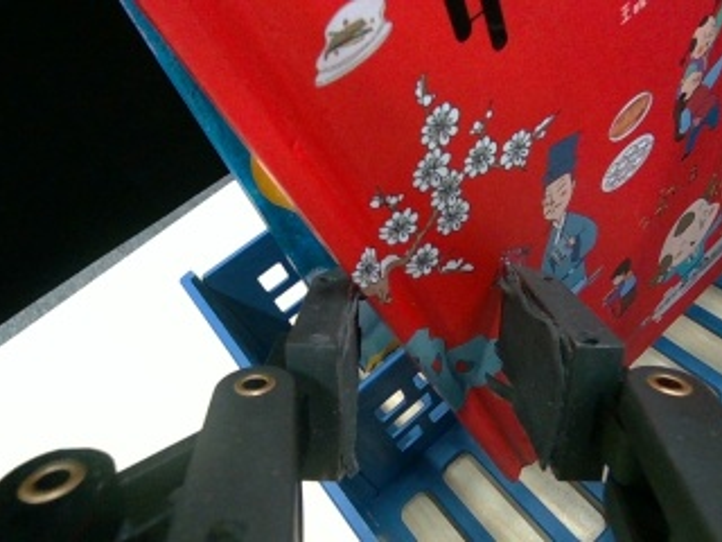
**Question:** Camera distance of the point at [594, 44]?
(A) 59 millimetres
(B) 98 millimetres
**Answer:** B

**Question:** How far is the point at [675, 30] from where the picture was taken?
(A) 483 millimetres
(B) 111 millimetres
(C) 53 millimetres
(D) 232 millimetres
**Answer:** B

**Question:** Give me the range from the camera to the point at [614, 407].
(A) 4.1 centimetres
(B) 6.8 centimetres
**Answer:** B

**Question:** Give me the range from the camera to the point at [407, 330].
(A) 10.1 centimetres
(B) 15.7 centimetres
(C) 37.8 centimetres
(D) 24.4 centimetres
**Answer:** A

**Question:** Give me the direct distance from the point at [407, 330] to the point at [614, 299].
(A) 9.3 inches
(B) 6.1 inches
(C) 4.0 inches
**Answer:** C

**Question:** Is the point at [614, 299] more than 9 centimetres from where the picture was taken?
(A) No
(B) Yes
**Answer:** B

